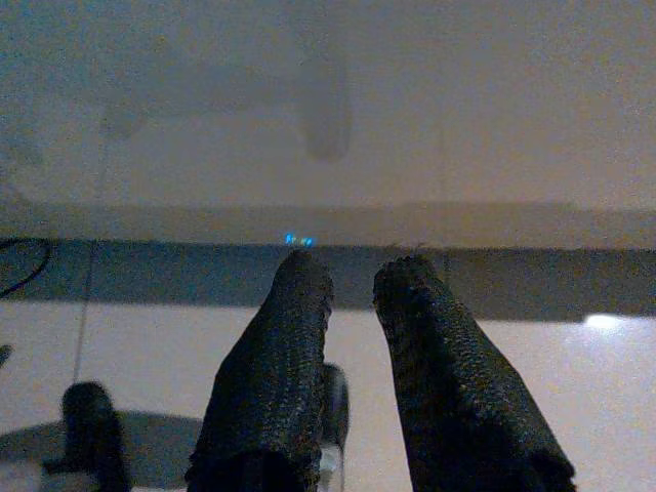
Prompt: What's the camera depth reading for the spot at column 103, row 289?
Response: 0.632 meters

Prompt: Check which of the spot at column 325, row 298 and the spot at column 639, row 360 is farther from the camera.
Response: the spot at column 639, row 360

Prompt: Which has the lower depth value, the spot at column 292, row 277 or the spot at column 99, row 475?
Response: the spot at column 292, row 277

Prompt: Report the depth value at the spot at column 91, row 367.
Response: 0.606 meters

Prompt: I want to know how far the spot at column 90, row 407 is from the camera.
Response: 0.582 meters

Prompt: Measure the straight-line distance from the spot at column 90, row 407 to the spot at column 639, row 360.
Response: 0.781 meters

